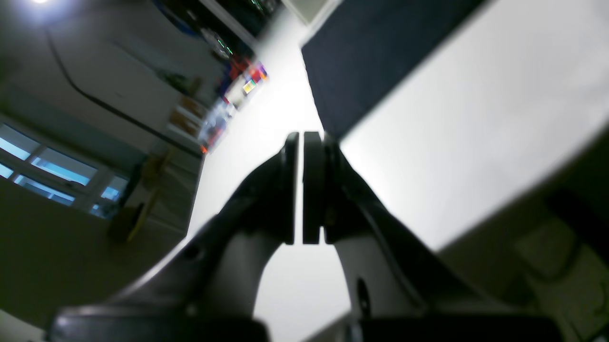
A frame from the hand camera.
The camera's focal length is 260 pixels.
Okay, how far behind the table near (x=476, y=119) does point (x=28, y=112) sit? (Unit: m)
2.16
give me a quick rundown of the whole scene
The view is strongly tilted, with a black two-fingered gripper reaching in over a white surface. A flat dark piece that looks like cloth lies ahead of it, with some small colourful items near the surface's edge. The background is a dim, blurry room with windows on the left.
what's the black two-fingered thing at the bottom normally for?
It's a gripper, used for grasping and moving objects.
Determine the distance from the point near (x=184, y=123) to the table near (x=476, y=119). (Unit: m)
3.42
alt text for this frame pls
A tilted wrist-camera view of a black gripper over a white tabletop with a dark cloth-like item on it.
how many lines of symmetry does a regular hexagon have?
Six
